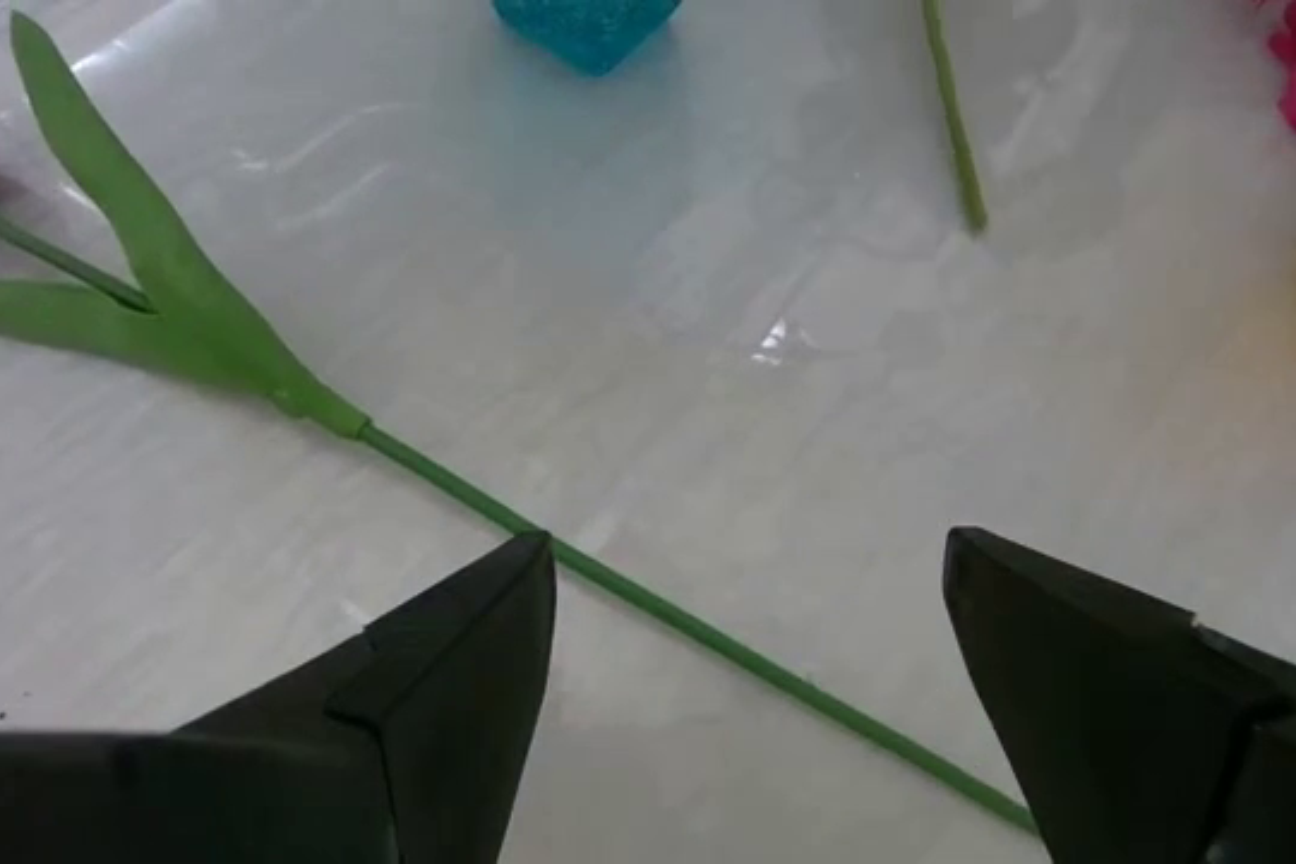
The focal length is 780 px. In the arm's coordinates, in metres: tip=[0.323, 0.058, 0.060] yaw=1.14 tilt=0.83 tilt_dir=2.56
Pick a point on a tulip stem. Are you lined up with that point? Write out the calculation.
Tulip stem: pixel (618, 589)
Spot straight below the gripper: (675, 661)
Gap right in the image ≈ -0.012 m
Gap up in the image ≈ 0.015 m
Image right, in the arm's axes = (cos(yaw), sin(yaw)) = (cos(1.14), sin(1.14)) = (0.418, 0.909)
Image up, in the arm's axes = (-sin(yaw), cos(yaw)) = (-0.909, 0.418)
Move = gap right × image right + gap up × image up = -0.012 × (0.418, 0.909) + 0.015 × (-0.909, 0.418) = (-0.019, -0.005) m
Goal = tip + move = (0.323, 0.058) + (-0.019, -0.005) = (0.304, 0.053) m
Length of the move = √((-0.019)² + (-0.005)²) = 0.01965 m
Lined up (within 0.02 m)? 0.01965 < 0.02, so yes
